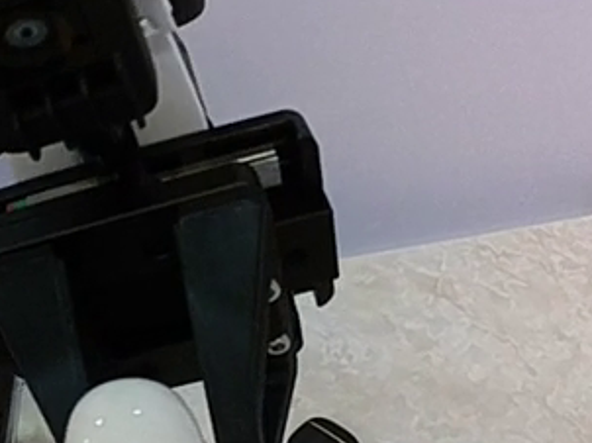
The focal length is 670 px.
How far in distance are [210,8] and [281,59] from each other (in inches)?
3.35

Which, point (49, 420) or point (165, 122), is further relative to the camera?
point (165, 122)

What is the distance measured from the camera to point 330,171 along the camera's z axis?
70.4cm

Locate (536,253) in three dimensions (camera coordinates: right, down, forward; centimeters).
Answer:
(26.3, 3.3, 70.2)

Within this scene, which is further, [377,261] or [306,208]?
[377,261]

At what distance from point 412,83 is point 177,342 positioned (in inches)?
21.41

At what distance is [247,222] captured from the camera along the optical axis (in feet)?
0.470

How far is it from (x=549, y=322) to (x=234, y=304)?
1.799 feet

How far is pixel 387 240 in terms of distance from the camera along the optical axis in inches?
30.26

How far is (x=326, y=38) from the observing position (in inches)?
24.53

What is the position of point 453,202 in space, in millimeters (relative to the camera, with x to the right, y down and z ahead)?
(183, -22, 764)

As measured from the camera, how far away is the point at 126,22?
0.105m

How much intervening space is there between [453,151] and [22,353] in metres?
0.650

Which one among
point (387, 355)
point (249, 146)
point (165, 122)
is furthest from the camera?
point (387, 355)

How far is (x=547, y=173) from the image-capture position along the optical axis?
77.2 centimetres

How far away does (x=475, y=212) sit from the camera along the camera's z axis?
778 millimetres

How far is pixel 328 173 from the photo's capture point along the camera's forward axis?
0.705 meters

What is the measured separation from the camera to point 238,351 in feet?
0.426

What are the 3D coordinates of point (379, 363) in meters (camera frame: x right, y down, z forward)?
(0.075, 0.125, 0.581)

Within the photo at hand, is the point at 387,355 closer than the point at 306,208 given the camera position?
No

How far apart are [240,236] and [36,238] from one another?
0.047 meters

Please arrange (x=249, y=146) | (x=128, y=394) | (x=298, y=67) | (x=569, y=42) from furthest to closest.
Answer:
(x=569, y=42), (x=298, y=67), (x=249, y=146), (x=128, y=394)

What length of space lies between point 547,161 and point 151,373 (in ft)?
2.260
